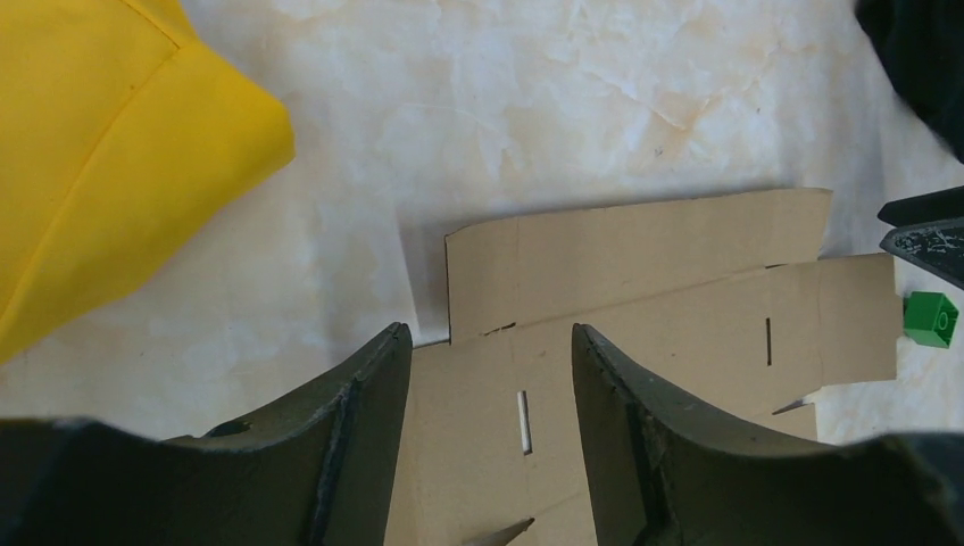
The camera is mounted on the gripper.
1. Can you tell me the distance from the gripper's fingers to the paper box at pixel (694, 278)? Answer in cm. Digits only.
16.3
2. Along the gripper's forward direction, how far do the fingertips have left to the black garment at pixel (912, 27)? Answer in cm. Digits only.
26.9
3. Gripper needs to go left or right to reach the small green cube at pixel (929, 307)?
right
